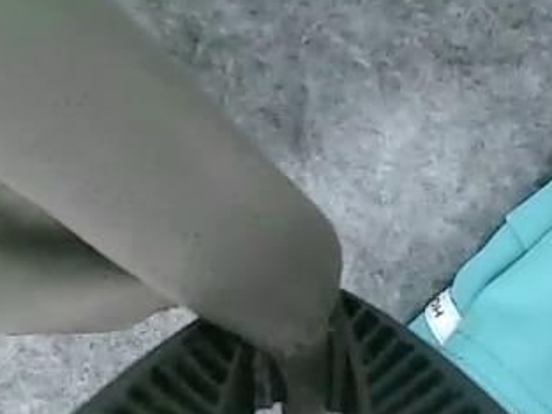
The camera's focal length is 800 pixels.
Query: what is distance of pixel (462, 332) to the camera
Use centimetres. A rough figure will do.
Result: 22 cm
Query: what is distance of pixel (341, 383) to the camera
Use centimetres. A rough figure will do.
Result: 12 cm
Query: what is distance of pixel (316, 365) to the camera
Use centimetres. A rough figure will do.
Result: 13 cm
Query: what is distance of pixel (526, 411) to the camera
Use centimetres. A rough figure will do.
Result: 22 cm
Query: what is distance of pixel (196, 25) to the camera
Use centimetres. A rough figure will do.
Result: 24 cm
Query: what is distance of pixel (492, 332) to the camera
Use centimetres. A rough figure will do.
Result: 22 cm
